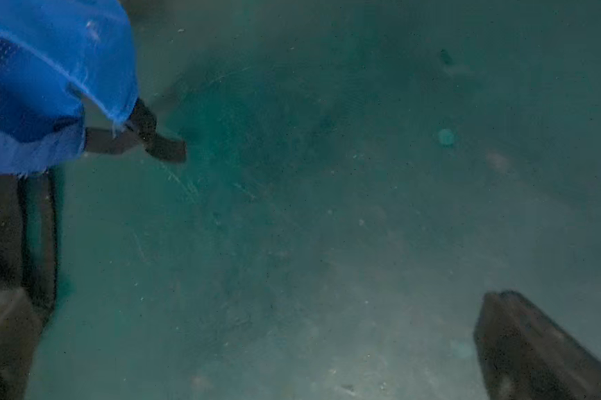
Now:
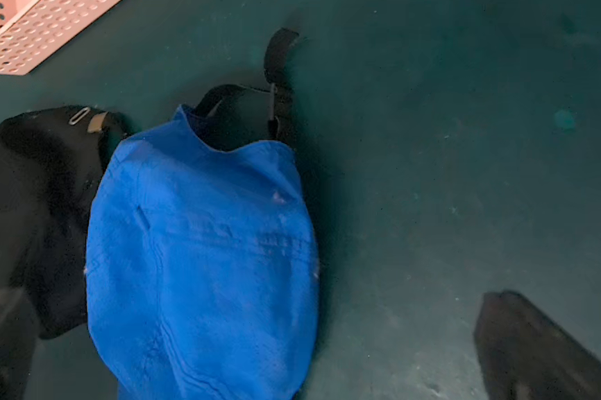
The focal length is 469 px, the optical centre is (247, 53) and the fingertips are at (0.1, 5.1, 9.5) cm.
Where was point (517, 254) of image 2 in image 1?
[414, 257]
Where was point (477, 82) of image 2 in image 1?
[378, 108]
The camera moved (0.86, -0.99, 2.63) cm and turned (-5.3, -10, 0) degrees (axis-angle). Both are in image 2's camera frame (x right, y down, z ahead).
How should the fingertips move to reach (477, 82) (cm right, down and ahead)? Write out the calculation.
Match in image 1: (378, 108)
Lens distortion: small, but non-square pixels can throw off triangulation
Depth by eye ≈ 27.9 cm
Right of the camera = (x - centre x) · depth / focal length = (477 - 247) · 27.9 / 469 = 13.7 cm
Down from the camera = (y - centre y) · depth / focal length = (82 - 53) · 27.9 / 469 = 1.7 cm
Offset = (right, down, depth) - fingertips = (13.7, 1.7, 27.9) - (0.1, 5.1, 9.5) = (13.6, -3.4, 18.4) cm
Would closing now pinch that exact spot? no
